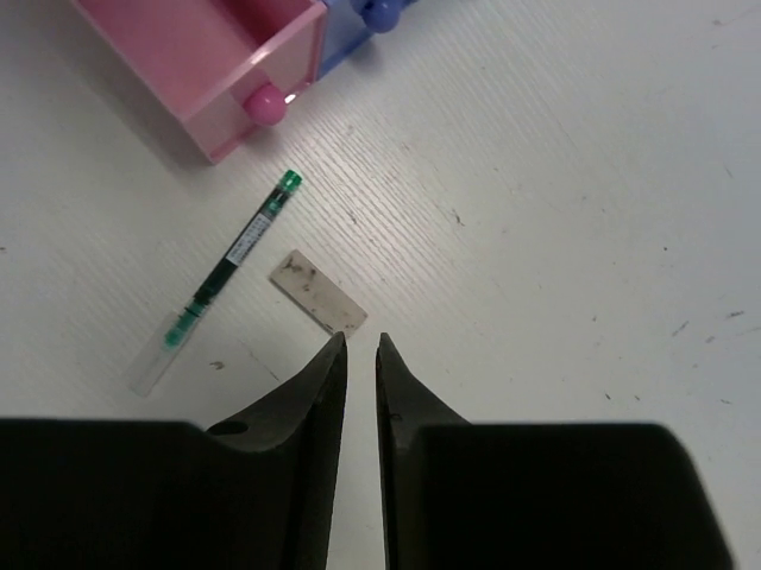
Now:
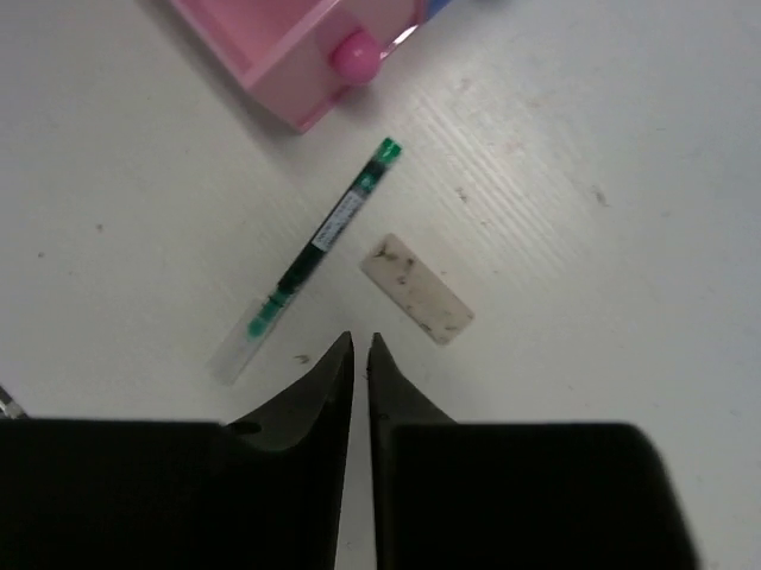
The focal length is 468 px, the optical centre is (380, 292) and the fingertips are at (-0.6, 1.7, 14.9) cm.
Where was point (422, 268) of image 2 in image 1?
[323, 277]
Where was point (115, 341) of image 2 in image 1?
[17, 361]
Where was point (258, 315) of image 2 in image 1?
[175, 325]
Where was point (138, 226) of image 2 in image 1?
[48, 248]
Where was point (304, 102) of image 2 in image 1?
[218, 139]
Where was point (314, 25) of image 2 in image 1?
[239, 78]
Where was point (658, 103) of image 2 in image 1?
[493, 150]
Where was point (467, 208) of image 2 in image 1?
[357, 228]
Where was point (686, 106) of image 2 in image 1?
[512, 153]
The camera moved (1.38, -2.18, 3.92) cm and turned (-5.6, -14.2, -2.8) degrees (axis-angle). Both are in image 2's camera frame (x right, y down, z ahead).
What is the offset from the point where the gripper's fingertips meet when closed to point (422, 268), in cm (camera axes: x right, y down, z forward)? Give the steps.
Match in image 1: (323, 277)
Lens distortion: small
Without the rotation = (323, 277) rotated by (5.6, 14.2, 2.8) degrees = (442, 231)
Disparity in y = 231 - 268 = -37 px
Pixels from centre = 231 - 292 = -61 px
Depth = (focal length * move down - pixels from centre * move ahead) / disparity = (468 * (-2.18) - (-61) * 3.92) / (-37) = (-1020.24 - (-239.12)) / (-37) = -781.12 / (-37) = 21.1 cm
Right of the camera = (x - centre x) * depth / focal length = (422 - 380) * 21.1 / 468 = 1.9 cm
Down from the camera = (y - centre y) * depth / focal length = (268 - 292) * 21.1 / 468 = -1.1 cm
Offset = (right, down, depth) - fingertips = (1.9, -1.1, 21.1) - (-0.6, 1.7, 14.9) = (2.5, -2.8, 6.2) cm
Would closing now pinch that exact spot? no
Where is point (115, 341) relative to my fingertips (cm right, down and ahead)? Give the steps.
Match in image 1: (17, 361)
Lens distortion: small
Without the rotation = (17, 361) rotated by (5.6, 14.2, 2.8) degrees = (176, 296)
Disparity in x = 176 - 115 = 61 px
Pixels from centre = 176 - 380 = -204 px
Depth = (focal length * move right - pixels from centre * move ahead) / disparity = (468 * 1.38 - (-204) * 3.92) / 61 = (645.84 - (-799.68)) / 61 = 1445.52 / 61 = 23.7 cm
Right of the camera: about -13.6 cm
Down from the camera: about 2.5 cm
Offset = (right, down, depth) - fingertips = (-13.6, 2.5, 23.7) - (-0.6, 1.7, 14.9) = (-13.0, 0.8, 8.8) cm
Would closing now pinch that exact spot? no
